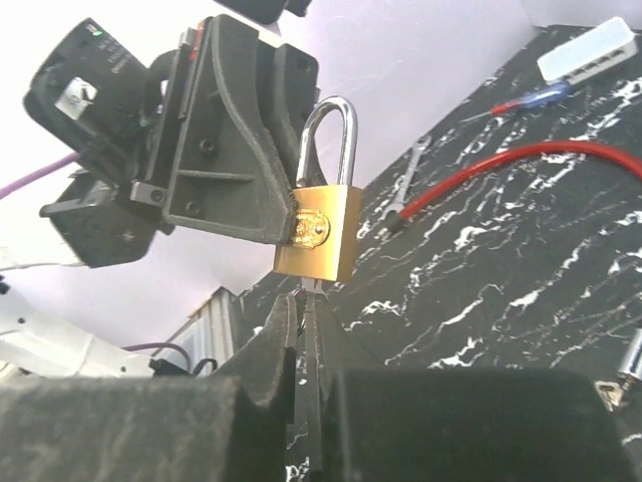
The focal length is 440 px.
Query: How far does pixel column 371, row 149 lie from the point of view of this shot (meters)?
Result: 0.802 m from the camera.
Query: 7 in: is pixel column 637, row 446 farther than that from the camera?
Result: yep
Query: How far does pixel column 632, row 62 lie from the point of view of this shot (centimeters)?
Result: 54.6 cm.
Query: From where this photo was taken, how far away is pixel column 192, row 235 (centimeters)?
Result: Roughly 79.4 cm.
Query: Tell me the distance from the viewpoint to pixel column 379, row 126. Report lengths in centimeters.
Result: Close to 78.5 cm.
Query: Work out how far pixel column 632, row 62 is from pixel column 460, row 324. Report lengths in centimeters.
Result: Just about 39.9 cm.
